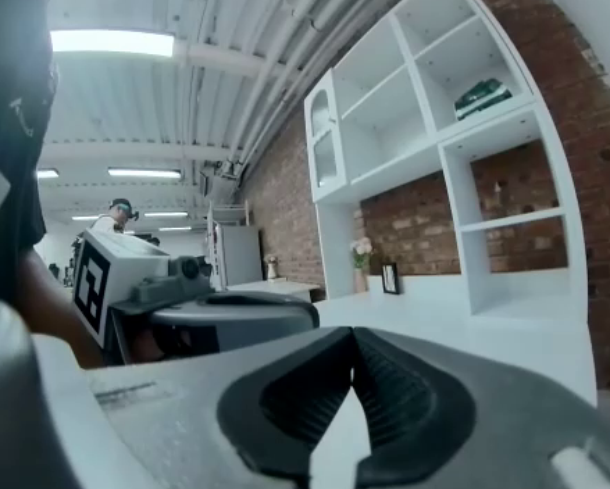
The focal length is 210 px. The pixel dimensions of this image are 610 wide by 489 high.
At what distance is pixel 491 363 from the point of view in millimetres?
52

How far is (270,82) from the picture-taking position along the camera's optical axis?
1.740 meters

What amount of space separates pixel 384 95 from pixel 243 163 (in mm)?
2846

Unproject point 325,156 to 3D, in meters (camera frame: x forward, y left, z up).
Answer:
(1.068, -0.099, 0.472)

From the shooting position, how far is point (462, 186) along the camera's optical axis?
50.4cm

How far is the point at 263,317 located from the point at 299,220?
6.340 ft

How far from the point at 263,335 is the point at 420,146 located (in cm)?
65.3

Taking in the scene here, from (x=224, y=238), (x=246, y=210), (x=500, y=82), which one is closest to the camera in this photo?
(x=500, y=82)

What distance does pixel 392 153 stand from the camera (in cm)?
90.8

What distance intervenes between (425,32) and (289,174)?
1.772m

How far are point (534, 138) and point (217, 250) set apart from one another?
3239mm

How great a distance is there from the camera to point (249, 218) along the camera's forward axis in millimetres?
3752

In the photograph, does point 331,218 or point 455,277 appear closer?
point 455,277

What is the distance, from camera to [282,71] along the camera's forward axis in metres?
1.542

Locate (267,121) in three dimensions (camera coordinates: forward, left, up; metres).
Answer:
(2.262, 0.491, 1.411)

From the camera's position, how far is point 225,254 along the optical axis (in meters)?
2.872

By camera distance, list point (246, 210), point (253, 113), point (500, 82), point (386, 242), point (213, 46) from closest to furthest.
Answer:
point (500, 82) < point (386, 242) < point (213, 46) < point (253, 113) < point (246, 210)

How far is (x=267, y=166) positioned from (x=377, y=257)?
220.8 cm

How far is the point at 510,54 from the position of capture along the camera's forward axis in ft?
0.766

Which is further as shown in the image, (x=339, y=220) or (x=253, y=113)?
(x=253, y=113)

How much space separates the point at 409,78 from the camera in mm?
579

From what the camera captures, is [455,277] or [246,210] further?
[246,210]

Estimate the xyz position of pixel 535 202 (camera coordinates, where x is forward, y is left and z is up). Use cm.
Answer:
(43.7, -76.9, 12.7)
